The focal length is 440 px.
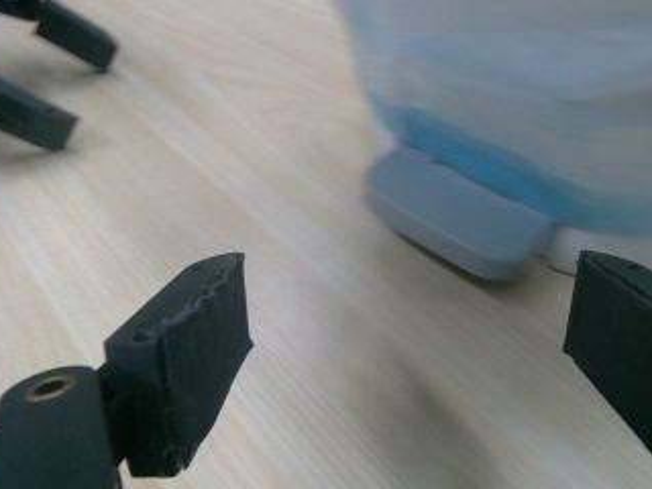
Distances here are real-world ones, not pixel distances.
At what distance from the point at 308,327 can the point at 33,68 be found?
0.265 metres

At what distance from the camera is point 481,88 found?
0.384 feet

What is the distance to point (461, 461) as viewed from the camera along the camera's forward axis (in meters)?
0.129

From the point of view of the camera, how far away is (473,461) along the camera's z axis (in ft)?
0.422

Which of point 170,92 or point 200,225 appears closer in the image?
point 200,225

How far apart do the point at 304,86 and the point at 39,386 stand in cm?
23.7

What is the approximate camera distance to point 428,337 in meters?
0.155

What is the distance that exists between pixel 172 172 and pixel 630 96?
0.630 ft

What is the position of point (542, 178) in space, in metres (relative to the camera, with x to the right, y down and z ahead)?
(0.068, -0.021, 0.132)

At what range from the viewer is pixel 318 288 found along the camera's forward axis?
17.2 cm

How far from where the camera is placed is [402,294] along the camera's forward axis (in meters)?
0.167

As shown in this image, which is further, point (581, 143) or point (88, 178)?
point (88, 178)

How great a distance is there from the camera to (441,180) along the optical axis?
0.531 ft

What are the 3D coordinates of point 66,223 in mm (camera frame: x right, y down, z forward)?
(-113, -9, 204)

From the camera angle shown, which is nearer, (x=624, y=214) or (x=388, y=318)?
(x=624, y=214)

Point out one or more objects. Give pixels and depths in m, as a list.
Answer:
- pedal (459, 216): 0.149 m

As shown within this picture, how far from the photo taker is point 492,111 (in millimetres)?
121

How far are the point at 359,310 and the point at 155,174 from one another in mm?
125
